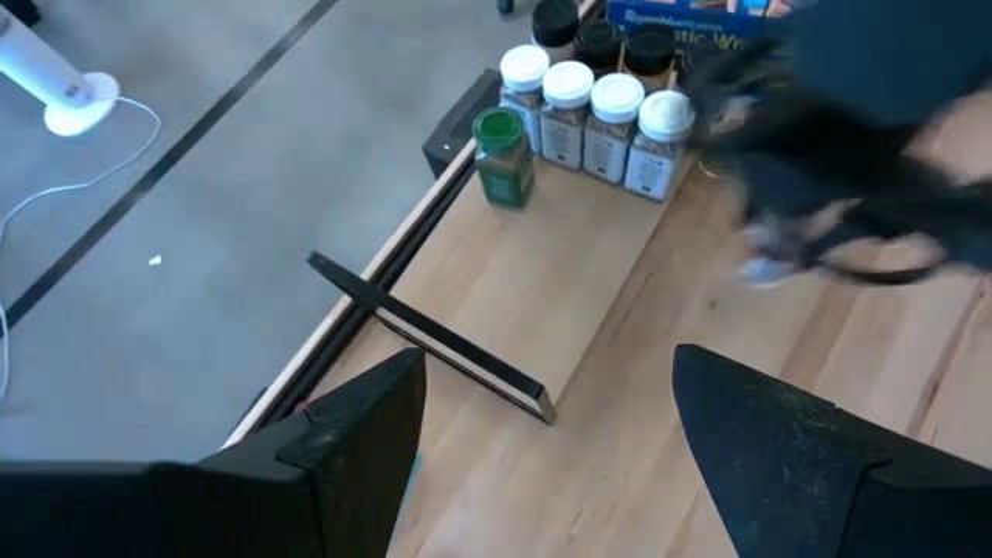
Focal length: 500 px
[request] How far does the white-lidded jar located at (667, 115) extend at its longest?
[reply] Roughly 103 mm.
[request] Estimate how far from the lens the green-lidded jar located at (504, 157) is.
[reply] Roughly 436 mm.
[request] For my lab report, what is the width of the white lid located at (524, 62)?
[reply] Roughly 42 mm.
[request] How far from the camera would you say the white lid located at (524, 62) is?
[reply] Roughly 453 mm.
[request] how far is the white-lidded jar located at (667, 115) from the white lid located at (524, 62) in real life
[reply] Roughly 137 mm.
